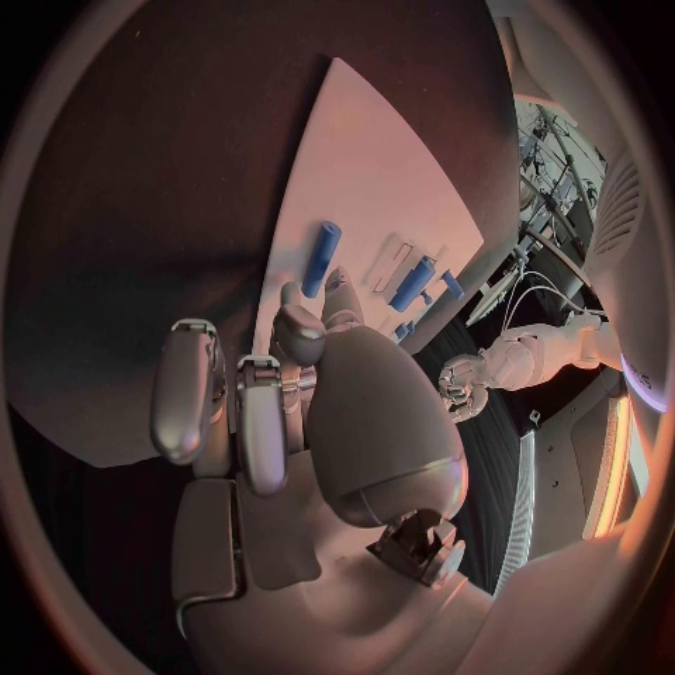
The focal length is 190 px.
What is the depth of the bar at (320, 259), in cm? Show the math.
True span ≈ 5.0 cm
Opposite edges: (308, 297), (332, 224)
Span in the image = √((332 − 308)² + (297 − 224)²) = 77 px
Depth = focal length × true span ÷ span in the image = 190 × 5.0 ÷ 77 = 12.3 cm
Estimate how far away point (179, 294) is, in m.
0.103
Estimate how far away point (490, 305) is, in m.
1.448
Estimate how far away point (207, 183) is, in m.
0.071
